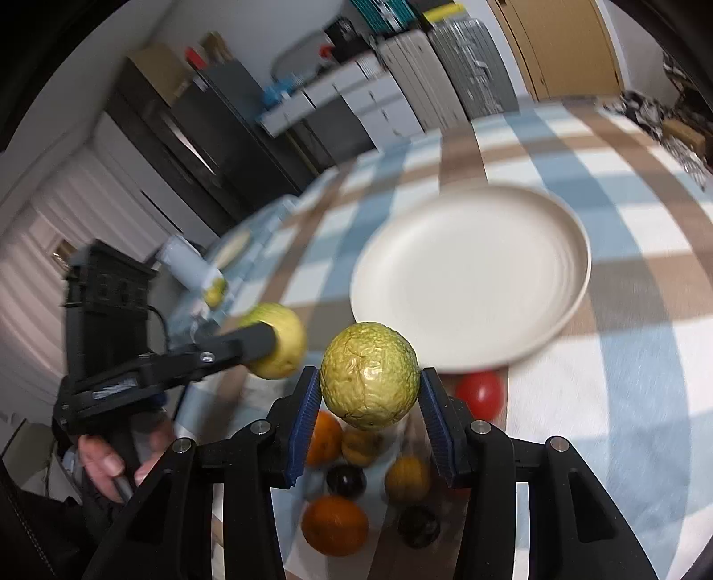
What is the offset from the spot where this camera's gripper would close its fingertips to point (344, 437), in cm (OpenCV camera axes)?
(-1.7, 4.8, 3.8)

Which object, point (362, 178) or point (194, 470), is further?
point (362, 178)

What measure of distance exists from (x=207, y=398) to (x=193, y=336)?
0.576m

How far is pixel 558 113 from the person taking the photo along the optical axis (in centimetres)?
31.0

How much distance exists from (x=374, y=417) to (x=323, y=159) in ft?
8.941

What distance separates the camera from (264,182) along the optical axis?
2.195 metres

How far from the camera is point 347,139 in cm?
214.4

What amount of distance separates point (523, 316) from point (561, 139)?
31.7 cm

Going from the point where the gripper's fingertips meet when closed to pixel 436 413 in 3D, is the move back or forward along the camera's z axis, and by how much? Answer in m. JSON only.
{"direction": "back", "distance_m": 0.043}

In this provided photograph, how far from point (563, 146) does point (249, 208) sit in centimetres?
283.2

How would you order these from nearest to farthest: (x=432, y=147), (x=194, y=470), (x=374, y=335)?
(x=194, y=470), (x=374, y=335), (x=432, y=147)

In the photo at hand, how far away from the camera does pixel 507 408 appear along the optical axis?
14.4 centimetres

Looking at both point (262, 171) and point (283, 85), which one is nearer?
point (283, 85)

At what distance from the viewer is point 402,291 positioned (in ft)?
0.795

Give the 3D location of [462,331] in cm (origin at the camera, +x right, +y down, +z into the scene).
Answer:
(6.7, 1.6, 18.9)

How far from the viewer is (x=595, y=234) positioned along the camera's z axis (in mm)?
170

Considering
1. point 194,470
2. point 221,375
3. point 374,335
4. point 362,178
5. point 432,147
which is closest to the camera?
point 194,470

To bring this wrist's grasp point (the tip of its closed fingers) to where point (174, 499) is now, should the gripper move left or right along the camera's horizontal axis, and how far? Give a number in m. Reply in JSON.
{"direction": "left", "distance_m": 0.049}

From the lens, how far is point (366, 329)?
0.122 m

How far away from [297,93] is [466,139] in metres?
1.851

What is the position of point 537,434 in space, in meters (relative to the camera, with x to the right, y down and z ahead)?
(0.097, 0.072, 0.124)

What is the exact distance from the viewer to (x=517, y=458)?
0.065 meters

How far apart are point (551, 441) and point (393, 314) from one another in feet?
0.574

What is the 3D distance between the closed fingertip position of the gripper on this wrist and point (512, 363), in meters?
0.097

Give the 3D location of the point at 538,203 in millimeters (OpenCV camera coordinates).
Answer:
(153, -95, 200)

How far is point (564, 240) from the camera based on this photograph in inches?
6.82
